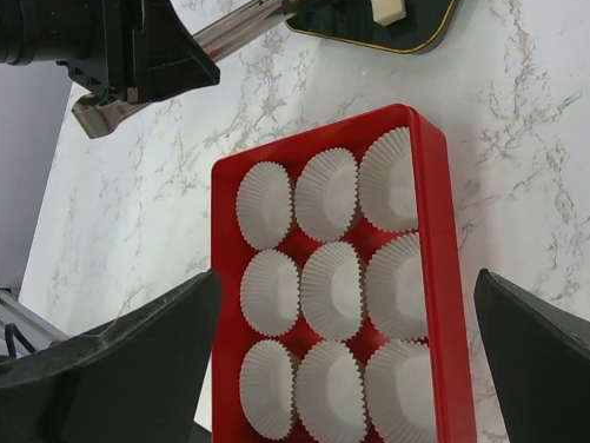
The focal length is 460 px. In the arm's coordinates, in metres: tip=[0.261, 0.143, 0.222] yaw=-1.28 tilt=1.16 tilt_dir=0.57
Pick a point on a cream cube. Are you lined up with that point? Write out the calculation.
Cream cube: at (389, 2)
Where the gripper would land if lowered straight down: (506, 300)
Gap right in the picture ≈ -0.071 m
Gap up in the picture ≈ 0.250 m
Picture right, in the arm's axes = (cos(yaw), sin(yaw)) = (cos(-1.28), sin(-1.28)) = (0.287, -0.958)
Picture up, in the arm's axes = (-sin(yaw), cos(yaw)) = (0.958, 0.287)
Move = gap right × picture right + gap up × picture up = -0.071 × (0.287, -0.958) + 0.250 × (0.958, 0.287) = (0.219, 0.140) m
Target = tip + move = (0.261, 0.143) + (0.219, 0.140) = (0.480, 0.283) m
Length of the move = √(0.219² + 0.140²) = 0.260 m
Lined up (within 0.02 m)? 0.260 ≥ 0.02, so no
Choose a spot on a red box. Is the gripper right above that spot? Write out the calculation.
Red box: at (233, 438)
Where the gripper would land if lowered straight down: (506, 300)
Gap right in the picture ≈ -0.218 m
Gap up in the picture ≈ -0.108 m
Picture right, in the arm's axes = (cos(yaw), sin(yaw)) = (cos(-1.28), sin(-1.28)) = (0.287, -0.958)
Picture up, in the arm's axes = (-sin(yaw), cos(yaw)) = (0.958, 0.287)
Move = gap right × picture right + gap up × picture up = -0.218 × (0.287, -0.958) + (-0.108) × (0.958, 0.287) = (-0.166, 0.178) m
Target = tip + move = (0.261, 0.143) + (-0.166, 0.178) = (0.095, 0.321) m
Length of the move = √((-0.166)² + 0.178²) = 0.243 m
Lined up (within 0.02 m)? 0.243 ≥ 0.02, so no
